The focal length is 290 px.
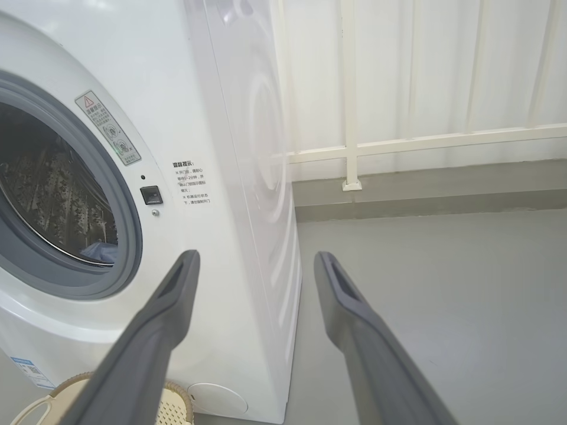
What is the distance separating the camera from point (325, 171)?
1.157 metres

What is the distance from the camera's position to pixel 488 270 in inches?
30.44

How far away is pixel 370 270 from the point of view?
82.9 cm

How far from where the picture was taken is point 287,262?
0.601 meters

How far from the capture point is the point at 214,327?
0.377 metres

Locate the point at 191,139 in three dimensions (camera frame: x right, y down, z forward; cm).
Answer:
(-8.4, -6.8, 25.8)

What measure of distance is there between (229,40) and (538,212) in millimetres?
1069

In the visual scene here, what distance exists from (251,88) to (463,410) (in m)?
0.610

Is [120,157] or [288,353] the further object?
[288,353]

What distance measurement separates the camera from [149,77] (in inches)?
9.29

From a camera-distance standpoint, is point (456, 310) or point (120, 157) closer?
point (120, 157)

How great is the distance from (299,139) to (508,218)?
2.282 feet

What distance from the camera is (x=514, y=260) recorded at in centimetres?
79.0

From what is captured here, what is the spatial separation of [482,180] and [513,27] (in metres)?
0.462

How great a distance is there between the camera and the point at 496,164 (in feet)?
3.671

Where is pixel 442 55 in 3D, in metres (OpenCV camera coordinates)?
(0.486, -0.481, 0.925)

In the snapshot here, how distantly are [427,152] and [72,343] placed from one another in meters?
1.203

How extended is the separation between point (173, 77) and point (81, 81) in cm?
11.1

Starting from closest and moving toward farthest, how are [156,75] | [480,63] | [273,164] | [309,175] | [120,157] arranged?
[156,75], [120,157], [273,164], [480,63], [309,175]

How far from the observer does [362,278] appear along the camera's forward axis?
80.3 cm

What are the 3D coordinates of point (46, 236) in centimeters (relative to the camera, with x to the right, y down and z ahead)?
(-44.2, 4.5, 48.5)

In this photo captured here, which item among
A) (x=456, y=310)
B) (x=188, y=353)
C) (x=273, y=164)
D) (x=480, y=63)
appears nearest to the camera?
(x=188, y=353)
